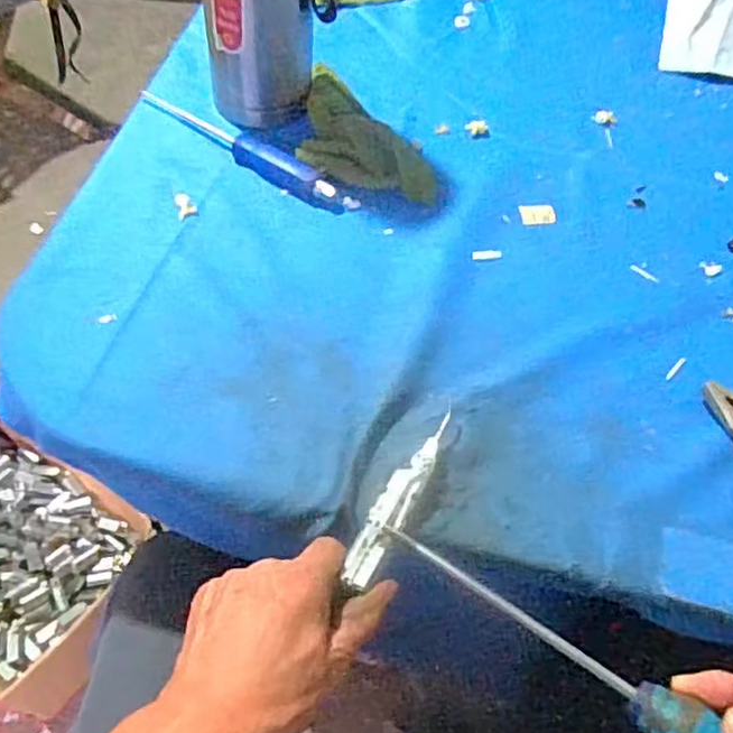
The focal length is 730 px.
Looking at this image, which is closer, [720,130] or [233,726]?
[233,726]

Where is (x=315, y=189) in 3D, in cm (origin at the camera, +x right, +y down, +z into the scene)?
(-3.7, -12.8, 52.6)

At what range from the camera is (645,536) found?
415 millimetres

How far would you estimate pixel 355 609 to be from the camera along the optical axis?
1.215 feet

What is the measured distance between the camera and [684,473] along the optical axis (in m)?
0.438

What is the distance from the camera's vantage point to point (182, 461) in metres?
0.421

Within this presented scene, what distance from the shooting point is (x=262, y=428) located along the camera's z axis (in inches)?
17.13

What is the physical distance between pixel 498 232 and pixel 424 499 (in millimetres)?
220

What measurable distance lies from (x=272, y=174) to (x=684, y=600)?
0.389 meters

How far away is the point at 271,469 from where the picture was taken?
0.425m

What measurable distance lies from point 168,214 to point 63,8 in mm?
973

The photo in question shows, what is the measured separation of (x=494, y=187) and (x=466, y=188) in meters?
0.022

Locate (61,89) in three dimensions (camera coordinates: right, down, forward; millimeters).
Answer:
(-594, -540, 1402)

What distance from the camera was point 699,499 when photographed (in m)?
0.431

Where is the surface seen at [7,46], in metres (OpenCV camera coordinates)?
(-0.656, -0.585, 1.314)

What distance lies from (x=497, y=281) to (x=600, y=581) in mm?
209

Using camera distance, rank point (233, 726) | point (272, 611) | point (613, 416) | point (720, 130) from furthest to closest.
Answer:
point (720, 130), point (613, 416), point (272, 611), point (233, 726)

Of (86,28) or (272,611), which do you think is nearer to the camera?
(272,611)

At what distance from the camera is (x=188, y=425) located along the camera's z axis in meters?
0.433

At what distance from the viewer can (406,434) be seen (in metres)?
0.434

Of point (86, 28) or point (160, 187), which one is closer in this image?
point (160, 187)

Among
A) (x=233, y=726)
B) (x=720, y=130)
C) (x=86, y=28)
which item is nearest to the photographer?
(x=233, y=726)
